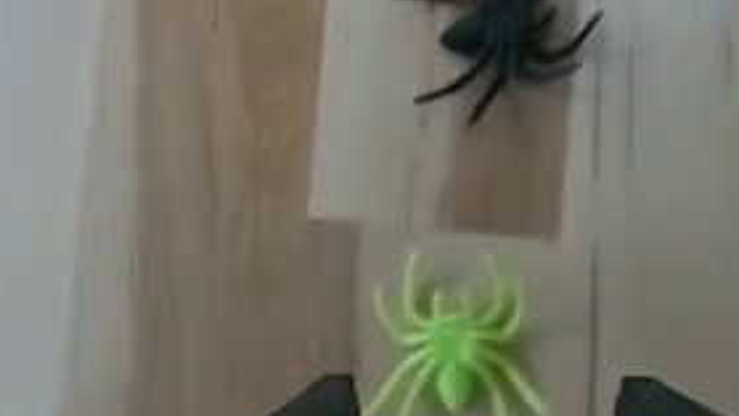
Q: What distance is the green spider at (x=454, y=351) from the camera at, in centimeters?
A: 13.8 centimeters from the camera.
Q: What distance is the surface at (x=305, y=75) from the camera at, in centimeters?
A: 14.9 centimeters from the camera.
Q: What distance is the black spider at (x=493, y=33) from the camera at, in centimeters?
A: 14.2 centimeters from the camera.
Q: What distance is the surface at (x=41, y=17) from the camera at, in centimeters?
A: 16.4 centimeters from the camera.
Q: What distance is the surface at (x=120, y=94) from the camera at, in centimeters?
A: 15.8 centimeters from the camera.
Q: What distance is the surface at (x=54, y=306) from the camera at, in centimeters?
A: 15.8 centimeters from the camera.
